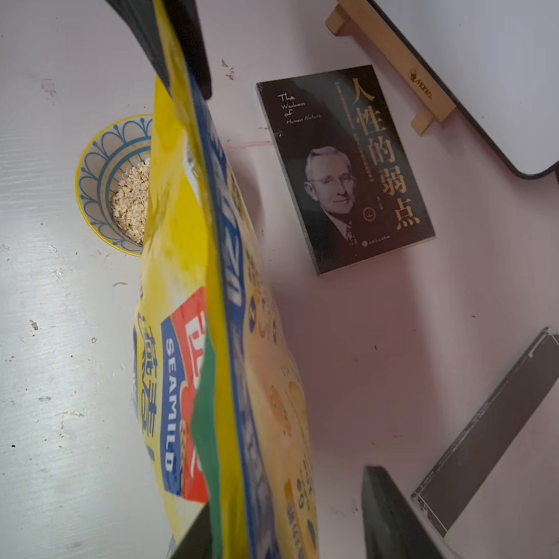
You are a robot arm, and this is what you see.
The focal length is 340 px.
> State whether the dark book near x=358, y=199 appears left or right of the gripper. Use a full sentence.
Relative to my fingers, the dark book near x=358, y=199 is on my right.
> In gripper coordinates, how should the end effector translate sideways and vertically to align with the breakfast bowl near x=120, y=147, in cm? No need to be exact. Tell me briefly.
Move 16 centimeters left and 6 centimeters up.
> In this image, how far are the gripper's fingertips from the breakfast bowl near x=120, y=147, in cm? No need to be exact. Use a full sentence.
Measured from the fingertips, the breakfast bowl near x=120, y=147 is 31 centimeters away.
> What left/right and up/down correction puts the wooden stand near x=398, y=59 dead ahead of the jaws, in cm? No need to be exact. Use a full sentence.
For a straight-on approach to the wooden stand near x=398, y=59, shift the end effector 10 centimeters right and 14 centimeters up.
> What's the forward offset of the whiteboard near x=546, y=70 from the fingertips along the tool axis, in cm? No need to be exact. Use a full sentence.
The fingertips would come level with the whiteboard near x=546, y=70 after a forward move of 32 centimeters.
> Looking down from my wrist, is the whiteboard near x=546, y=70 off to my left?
No
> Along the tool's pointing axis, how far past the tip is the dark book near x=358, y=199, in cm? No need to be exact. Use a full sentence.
The approach depth from the fingertips to the dark book near x=358, y=199 is about 32 centimeters.
